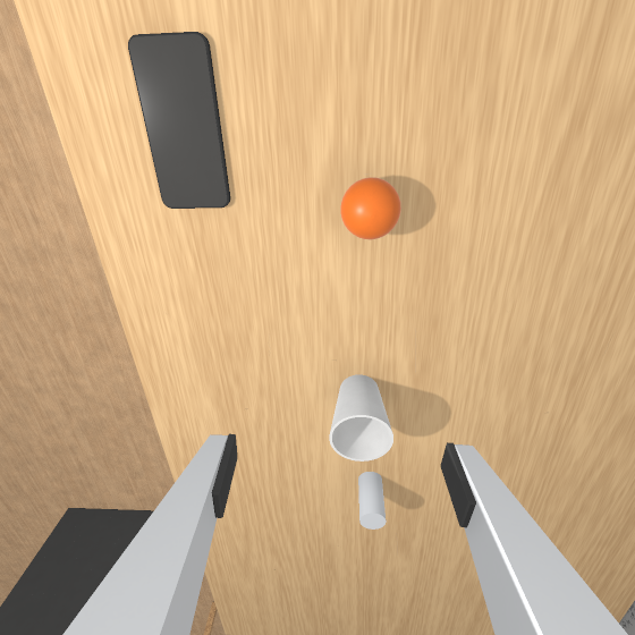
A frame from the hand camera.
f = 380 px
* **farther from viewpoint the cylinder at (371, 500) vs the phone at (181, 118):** cylinder
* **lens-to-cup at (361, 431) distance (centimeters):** 47.4
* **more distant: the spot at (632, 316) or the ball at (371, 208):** spot at (632, 316)
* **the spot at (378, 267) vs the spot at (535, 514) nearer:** spot at (378, 267)
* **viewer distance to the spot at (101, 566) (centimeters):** 188.6
